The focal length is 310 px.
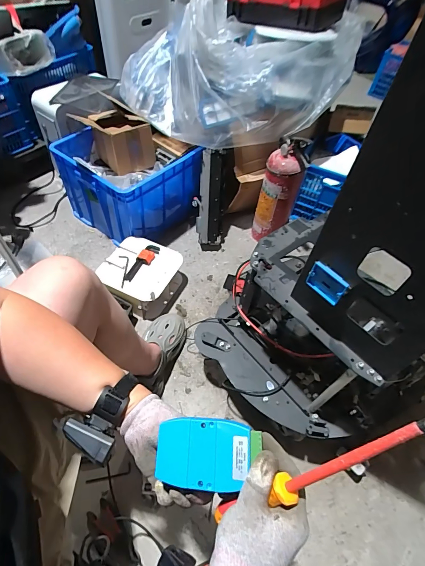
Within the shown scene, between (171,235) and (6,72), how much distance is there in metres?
0.87

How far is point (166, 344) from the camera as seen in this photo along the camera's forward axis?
2.916 feet

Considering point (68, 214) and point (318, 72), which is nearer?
point (318, 72)

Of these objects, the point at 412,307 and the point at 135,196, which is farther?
the point at 135,196

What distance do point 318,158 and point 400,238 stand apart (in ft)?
3.68

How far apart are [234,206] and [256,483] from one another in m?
1.17

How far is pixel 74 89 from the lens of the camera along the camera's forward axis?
1242 mm

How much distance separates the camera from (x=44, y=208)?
4.412ft

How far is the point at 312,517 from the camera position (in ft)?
2.45

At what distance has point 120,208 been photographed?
1063 millimetres

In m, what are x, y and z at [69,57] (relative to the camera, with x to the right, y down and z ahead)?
(-0.637, -0.996, 1.381)

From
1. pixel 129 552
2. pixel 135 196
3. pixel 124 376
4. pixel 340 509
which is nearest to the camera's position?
pixel 124 376

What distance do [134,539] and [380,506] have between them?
1.989 ft

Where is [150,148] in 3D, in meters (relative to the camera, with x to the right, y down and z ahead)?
(-0.238, -0.509, 1.189)

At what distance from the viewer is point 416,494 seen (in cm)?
79.8

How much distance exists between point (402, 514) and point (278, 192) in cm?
100.4

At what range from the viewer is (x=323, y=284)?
0.53 m

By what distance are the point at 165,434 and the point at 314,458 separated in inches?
26.15

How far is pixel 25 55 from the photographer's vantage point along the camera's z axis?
1215 mm

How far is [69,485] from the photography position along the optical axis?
445 millimetres

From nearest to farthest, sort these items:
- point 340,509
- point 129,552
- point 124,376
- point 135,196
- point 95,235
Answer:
1. point 124,376
2. point 129,552
3. point 340,509
4. point 135,196
5. point 95,235

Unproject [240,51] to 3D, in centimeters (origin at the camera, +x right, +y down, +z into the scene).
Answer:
(8.5, -71.8, 99.8)

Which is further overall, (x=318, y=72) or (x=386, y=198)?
(x=318, y=72)
